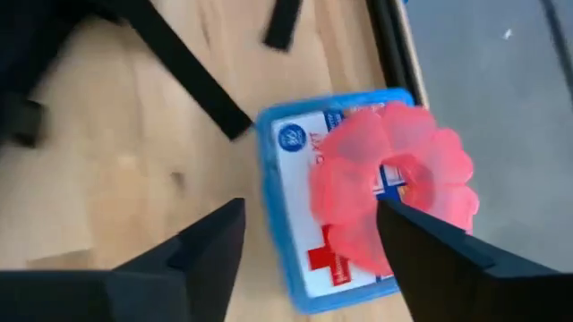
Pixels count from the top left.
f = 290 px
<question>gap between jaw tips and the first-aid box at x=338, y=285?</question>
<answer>4.1 in</answer>
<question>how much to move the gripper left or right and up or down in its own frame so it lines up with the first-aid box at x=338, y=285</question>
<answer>right 0.9 in, then down 3.4 in</answer>
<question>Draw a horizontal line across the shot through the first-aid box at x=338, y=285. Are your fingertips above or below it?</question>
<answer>above</answer>
